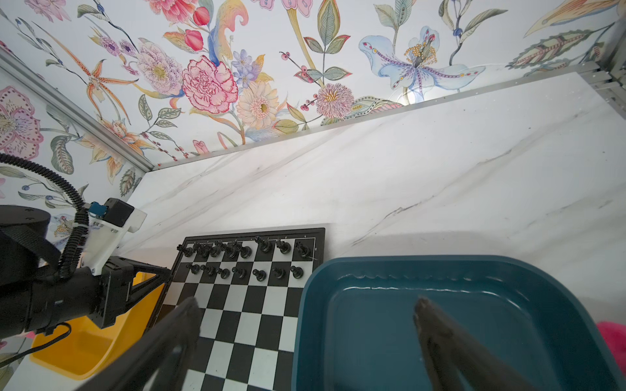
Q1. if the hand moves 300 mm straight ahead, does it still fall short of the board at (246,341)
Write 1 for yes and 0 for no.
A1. 0

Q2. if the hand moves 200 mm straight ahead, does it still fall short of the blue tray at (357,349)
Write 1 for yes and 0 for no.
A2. 0

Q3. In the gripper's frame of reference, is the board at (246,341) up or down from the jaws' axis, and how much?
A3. Down 228 mm.

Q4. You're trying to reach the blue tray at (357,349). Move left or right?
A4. Right.

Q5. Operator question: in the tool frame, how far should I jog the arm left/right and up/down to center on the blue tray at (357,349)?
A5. Right 65 mm, down 196 mm.

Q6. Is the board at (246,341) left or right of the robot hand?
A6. Left.

